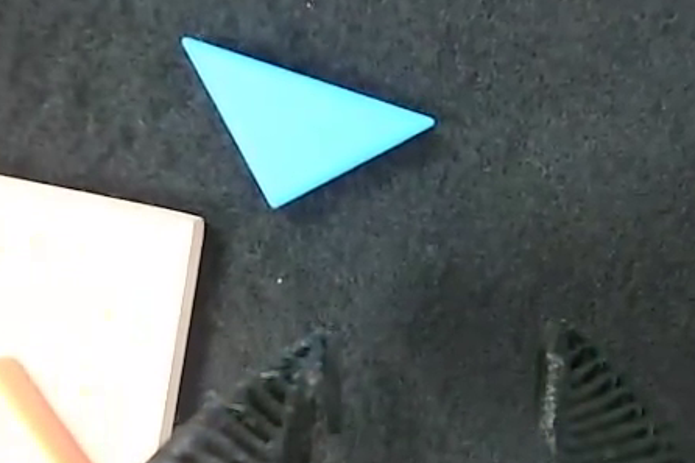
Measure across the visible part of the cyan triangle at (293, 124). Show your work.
Actual size ≈ 2.4 cm
Edges: (268, 201), (309, 77)
Size in the image = sqrt((309 - 268)^2 + (201 - 77)^2) = 131 px
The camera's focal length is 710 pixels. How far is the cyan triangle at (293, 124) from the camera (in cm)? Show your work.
Distance = focal length * actual size / size in the image = 710 * 2.4 / 131 = 13.0 cm
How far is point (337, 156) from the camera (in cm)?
13.0
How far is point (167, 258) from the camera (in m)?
0.14
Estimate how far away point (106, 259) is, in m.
0.14
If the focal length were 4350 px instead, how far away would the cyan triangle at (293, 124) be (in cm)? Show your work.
Distance = focal length * actual size / size in the image = 4350 * 2.4 / 131 = 79.7 cm
